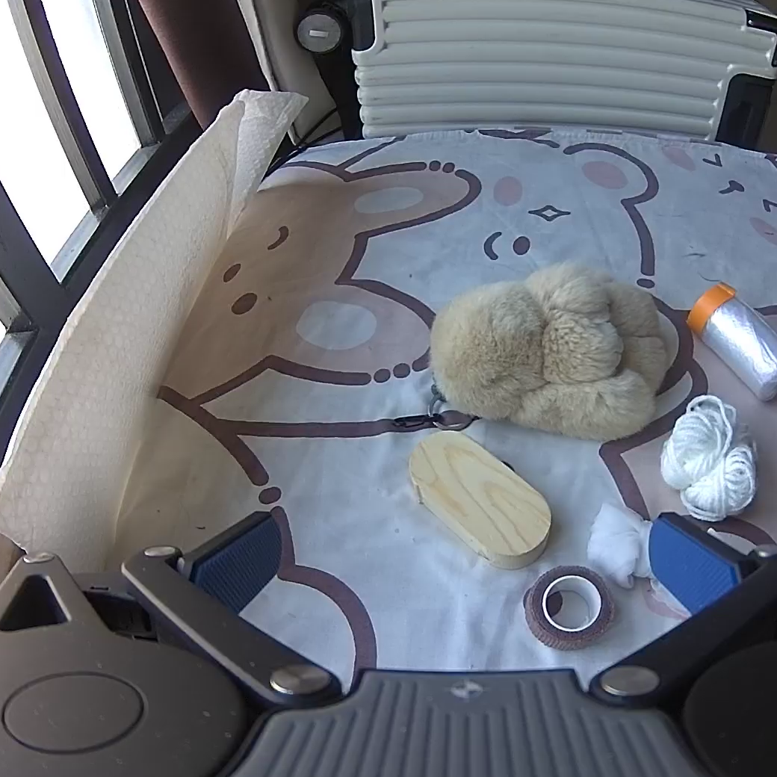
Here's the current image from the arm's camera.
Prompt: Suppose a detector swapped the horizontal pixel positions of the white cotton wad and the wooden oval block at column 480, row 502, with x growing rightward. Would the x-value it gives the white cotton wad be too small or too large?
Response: Too small

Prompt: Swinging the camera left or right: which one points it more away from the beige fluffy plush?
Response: Left

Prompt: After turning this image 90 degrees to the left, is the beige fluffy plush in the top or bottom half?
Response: Top

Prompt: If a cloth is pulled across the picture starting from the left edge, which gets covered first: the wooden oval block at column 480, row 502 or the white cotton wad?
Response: The wooden oval block

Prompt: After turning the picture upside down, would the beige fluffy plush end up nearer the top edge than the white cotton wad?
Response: No

